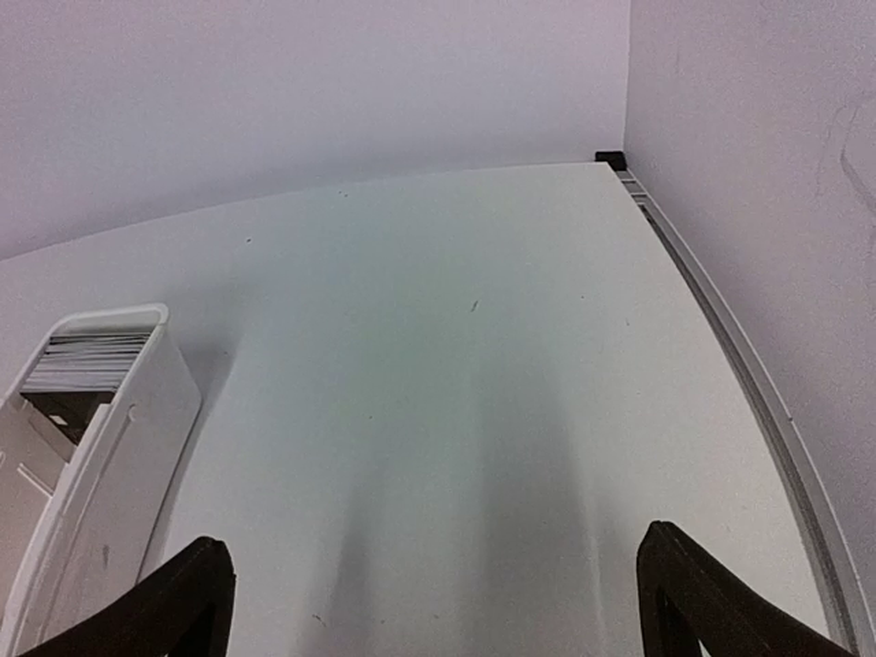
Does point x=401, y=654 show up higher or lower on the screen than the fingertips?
lower
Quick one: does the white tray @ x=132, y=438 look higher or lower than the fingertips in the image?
higher
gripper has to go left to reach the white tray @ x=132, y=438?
yes
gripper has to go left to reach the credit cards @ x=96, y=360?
yes
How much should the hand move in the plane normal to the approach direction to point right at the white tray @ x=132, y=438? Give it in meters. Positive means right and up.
[-0.131, -0.035]
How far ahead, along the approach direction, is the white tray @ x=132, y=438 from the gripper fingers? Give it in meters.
0.079
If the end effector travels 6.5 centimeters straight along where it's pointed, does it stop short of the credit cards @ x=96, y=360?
yes
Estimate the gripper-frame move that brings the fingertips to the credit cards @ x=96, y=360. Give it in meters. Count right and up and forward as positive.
[-0.180, -0.023, 0.126]
